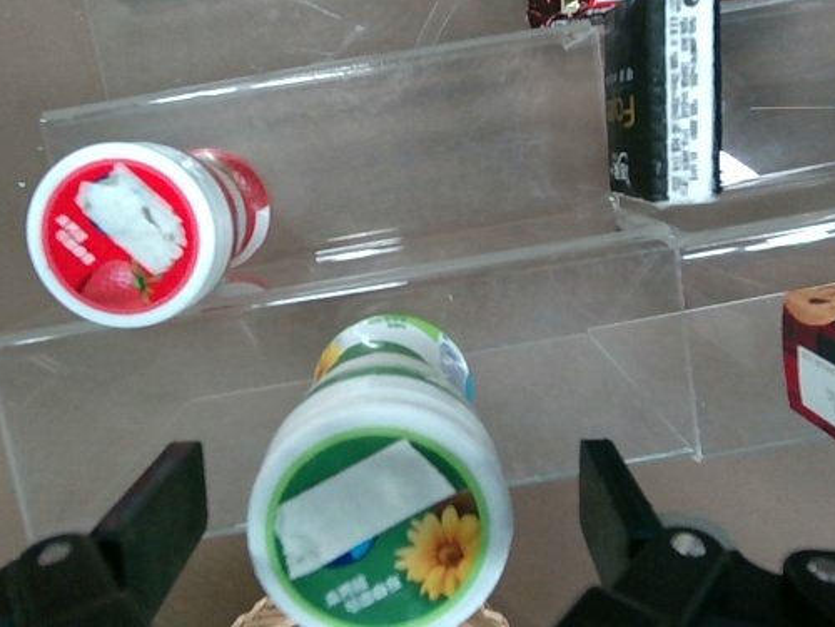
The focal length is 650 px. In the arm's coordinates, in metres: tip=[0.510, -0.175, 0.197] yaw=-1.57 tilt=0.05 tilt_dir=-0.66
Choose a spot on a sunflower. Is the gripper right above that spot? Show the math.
Sunflower: at (381, 515)
Going straight down, the gripper lands at: (395, 447)
Offset right in the image: about -0.002 m
Offset up in the image: about -0.003 m
Image right, in the arm's axes = (cos(yaw), sin(yaw)) = (cos(-1.57), sin(-1.57)) = (0.001, -1.000)
Image up, in the arm's axes = (-sin(yaw), cos(yaw)) = (1.000, 0.001)
Move = offset right * image right + offset up * image up = -0.002 * (0.001, -1.000) + (-0.003) * (1.000, 0.001) = (-0.003, 0.002) m
Goal = tip + move = (0.510, -0.175) + (-0.003, 0.002) = (0.507, -0.173) m
Length of the move = sqrt((-0.003)^2 + 0.002^2) = 0.004 m
Lined up (within 0.02 m)? 0.004 < 0.02, so yes
